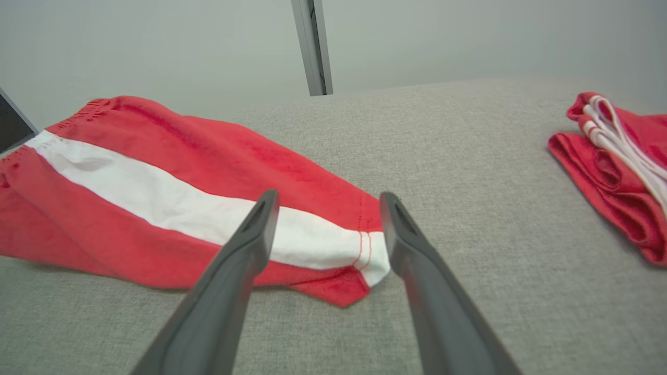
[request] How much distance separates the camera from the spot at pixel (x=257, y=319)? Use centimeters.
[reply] around 13.9 cm
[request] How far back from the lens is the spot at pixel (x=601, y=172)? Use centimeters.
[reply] around 17.0 cm
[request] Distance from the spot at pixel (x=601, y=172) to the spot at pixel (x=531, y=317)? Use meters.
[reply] around 0.126 m
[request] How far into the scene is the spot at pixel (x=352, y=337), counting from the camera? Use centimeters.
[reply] around 12.7 cm
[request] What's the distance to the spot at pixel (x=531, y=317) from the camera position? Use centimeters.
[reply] around 12.2 cm
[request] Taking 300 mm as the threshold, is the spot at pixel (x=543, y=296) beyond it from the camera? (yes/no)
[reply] no
